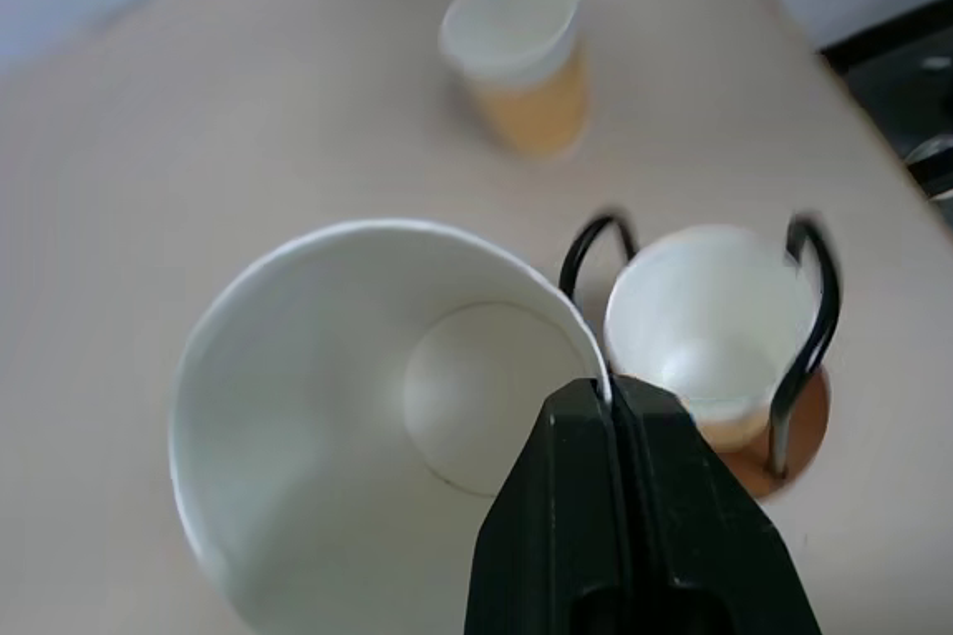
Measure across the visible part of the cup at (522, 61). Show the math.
Physical size: about 6.8 cm
Edge pixels: (454, 67), (582, 57)
Size in pixels = sqrt((582 - 454)^2 + (67 - 57)^2) = 128 px
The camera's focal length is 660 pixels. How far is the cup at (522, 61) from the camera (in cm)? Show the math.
Distance = focal length * physical size / size in pixels = 660 * 6.8 / 128 = 35.1 cm
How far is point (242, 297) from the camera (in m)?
0.100
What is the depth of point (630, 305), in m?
0.256
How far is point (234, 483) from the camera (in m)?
0.109
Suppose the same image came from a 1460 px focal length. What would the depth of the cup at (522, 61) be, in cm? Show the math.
Distance = focal length * physical size / size in pixels = 1460 * 6.8 / 128 = 77.6 cm
